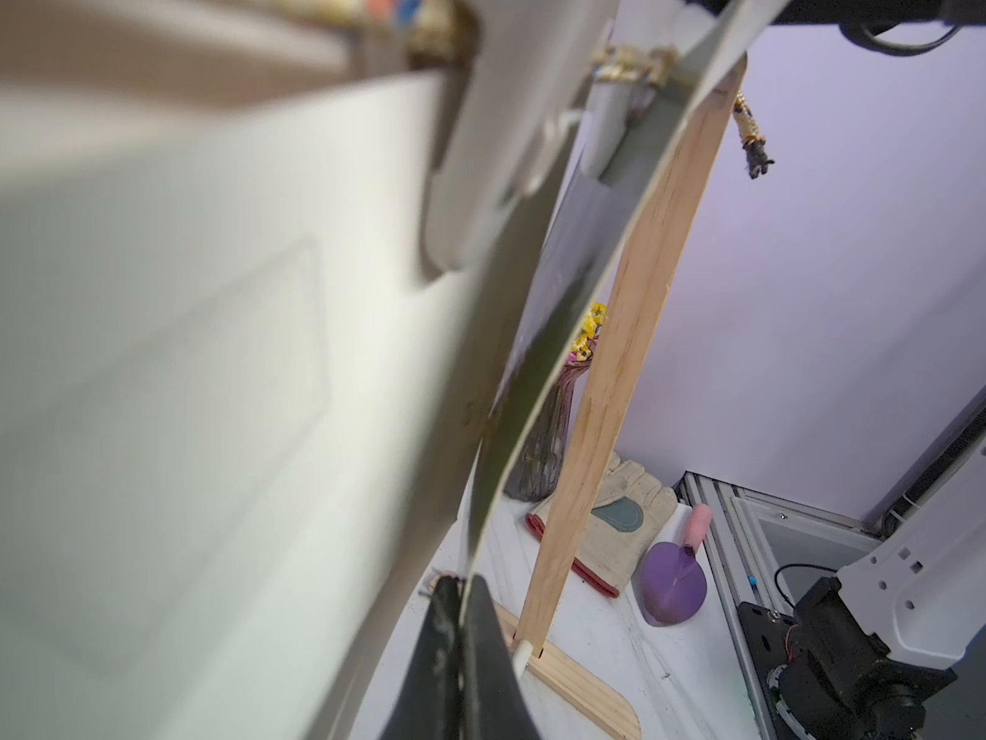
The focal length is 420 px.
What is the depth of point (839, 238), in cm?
49.8
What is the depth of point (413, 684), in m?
0.063
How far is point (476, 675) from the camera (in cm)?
6.5
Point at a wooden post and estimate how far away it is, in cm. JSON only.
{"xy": [654, 248], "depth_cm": 20.9}
